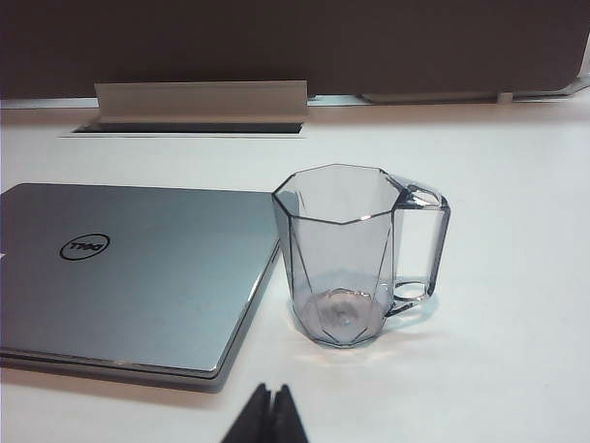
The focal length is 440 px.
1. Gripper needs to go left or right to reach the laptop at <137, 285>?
Left, I think.
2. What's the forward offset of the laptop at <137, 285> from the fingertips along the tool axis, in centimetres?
It's 19.7 cm.
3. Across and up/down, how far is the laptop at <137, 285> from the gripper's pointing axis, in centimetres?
Shift 12.9 cm to the left and 12.6 cm down.
